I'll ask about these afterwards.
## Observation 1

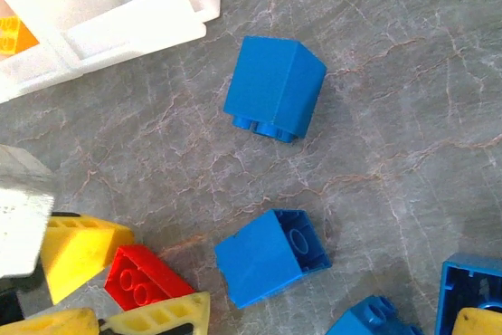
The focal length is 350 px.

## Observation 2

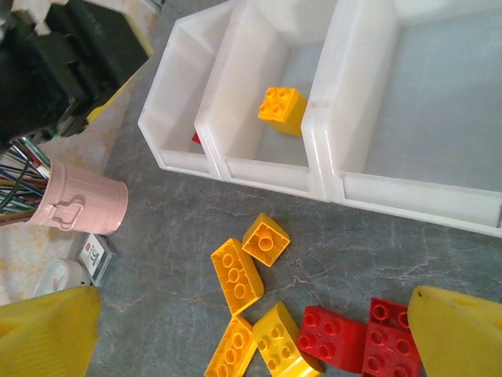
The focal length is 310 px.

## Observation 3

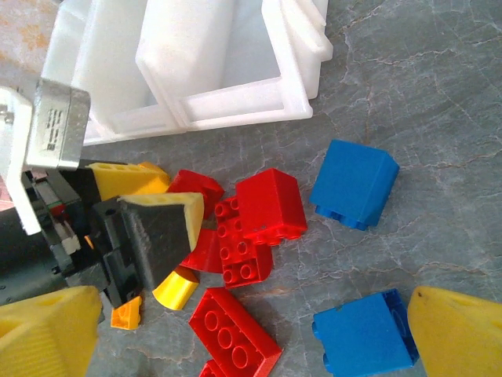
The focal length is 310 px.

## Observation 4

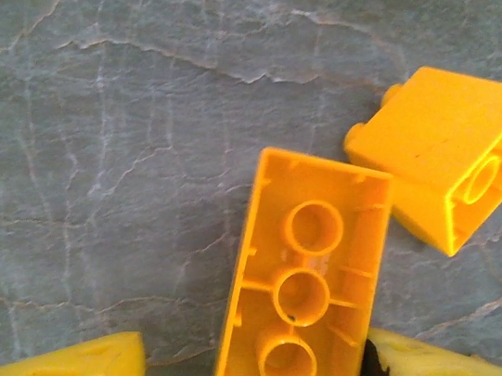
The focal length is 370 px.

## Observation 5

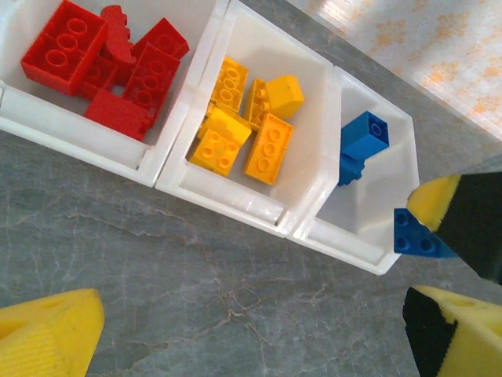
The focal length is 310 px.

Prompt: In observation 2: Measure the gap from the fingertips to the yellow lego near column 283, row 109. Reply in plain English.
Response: That's about 21.4 centimetres.

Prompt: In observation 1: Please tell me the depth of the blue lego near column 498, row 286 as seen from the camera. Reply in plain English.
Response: Maybe 11.5 centimetres.

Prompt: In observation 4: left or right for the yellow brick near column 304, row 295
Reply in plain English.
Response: That's right.

